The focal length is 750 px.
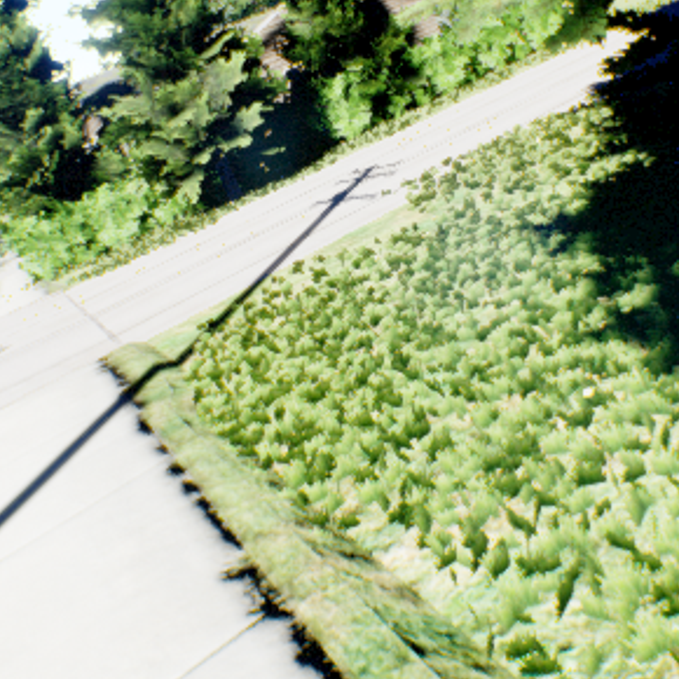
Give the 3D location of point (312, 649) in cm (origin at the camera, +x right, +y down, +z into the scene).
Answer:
(-7, 83, 229)

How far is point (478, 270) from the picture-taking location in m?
4.96

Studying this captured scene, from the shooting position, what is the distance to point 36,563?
3.68m

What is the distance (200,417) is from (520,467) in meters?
2.36

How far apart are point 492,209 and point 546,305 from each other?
280 centimetres

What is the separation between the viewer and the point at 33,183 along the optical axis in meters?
24.4

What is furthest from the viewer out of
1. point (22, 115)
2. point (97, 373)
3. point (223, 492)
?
point (22, 115)

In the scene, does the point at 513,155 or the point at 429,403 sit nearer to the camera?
the point at 429,403

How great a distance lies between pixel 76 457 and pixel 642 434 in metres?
3.48

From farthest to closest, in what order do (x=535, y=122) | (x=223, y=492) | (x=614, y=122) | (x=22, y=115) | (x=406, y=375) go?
(x=22, y=115)
(x=535, y=122)
(x=614, y=122)
(x=406, y=375)
(x=223, y=492)

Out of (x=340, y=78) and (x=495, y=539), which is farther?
(x=340, y=78)

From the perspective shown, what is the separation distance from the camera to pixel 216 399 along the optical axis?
482 cm

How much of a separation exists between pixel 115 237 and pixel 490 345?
20130 mm

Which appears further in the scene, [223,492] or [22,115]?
[22,115]

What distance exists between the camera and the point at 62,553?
3.65 m

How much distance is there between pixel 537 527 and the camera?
248cm

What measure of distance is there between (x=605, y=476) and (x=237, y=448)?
1989 millimetres

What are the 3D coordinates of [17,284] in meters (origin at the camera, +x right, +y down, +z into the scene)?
(-10.98, -2.05, 25.96)

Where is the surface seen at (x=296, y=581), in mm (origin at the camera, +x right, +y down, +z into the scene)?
(-134, 743, 2605)

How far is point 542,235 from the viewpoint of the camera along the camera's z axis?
5.13 metres

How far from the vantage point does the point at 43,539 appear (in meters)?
3.90

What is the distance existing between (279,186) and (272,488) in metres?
16.5

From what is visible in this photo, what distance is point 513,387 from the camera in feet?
10.9
